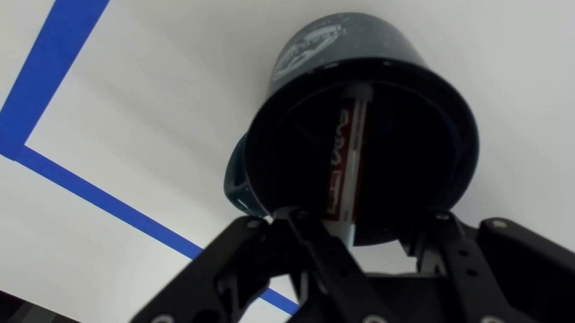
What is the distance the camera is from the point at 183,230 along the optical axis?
1.053ft

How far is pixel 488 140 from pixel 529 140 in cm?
2.9

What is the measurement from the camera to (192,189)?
0.938 feet

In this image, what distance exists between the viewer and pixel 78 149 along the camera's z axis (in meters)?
0.267

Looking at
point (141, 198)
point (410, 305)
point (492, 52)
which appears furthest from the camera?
point (141, 198)

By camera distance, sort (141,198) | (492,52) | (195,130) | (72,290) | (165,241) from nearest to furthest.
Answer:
(492,52), (195,130), (141,198), (165,241), (72,290)

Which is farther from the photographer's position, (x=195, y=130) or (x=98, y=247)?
(x=98, y=247)

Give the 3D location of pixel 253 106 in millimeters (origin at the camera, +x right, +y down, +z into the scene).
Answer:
(-26, -40, 233)

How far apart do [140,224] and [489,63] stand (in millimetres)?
315

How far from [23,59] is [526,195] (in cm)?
38.6

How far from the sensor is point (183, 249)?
337mm

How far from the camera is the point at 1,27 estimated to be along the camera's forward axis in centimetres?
21.0

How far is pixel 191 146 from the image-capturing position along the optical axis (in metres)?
0.258

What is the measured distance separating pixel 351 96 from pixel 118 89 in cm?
16.9

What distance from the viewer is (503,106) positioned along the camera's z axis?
221 mm

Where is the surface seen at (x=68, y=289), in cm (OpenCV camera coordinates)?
(-26.8, 15.4, 40.1)

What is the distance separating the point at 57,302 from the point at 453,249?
0.497 m

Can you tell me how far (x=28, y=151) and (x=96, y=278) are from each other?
181 millimetres

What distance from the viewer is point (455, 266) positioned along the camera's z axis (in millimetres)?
91

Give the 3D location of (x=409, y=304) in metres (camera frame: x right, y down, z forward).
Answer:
(0.031, 0.037, 0.085)

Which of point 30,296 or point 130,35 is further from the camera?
point 30,296

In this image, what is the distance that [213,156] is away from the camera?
0.861ft

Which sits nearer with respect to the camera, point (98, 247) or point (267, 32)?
point (267, 32)
